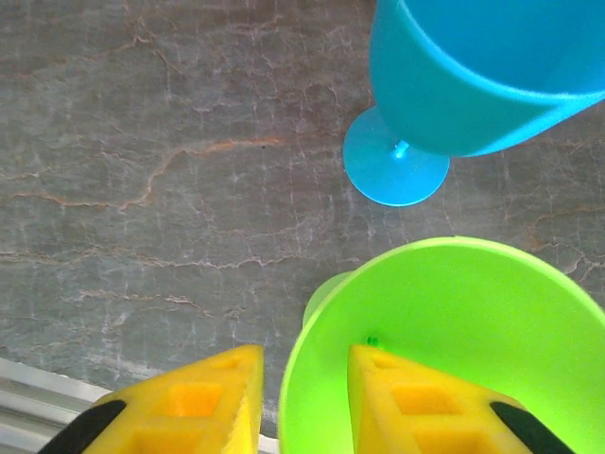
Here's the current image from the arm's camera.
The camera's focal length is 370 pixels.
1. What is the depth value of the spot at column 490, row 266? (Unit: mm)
~96 mm
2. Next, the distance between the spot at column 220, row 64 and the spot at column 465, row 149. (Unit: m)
~0.201 m
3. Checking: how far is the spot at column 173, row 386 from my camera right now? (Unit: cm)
~7.1 cm
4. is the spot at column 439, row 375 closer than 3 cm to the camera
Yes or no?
No
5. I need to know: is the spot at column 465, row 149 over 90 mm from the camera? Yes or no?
Yes
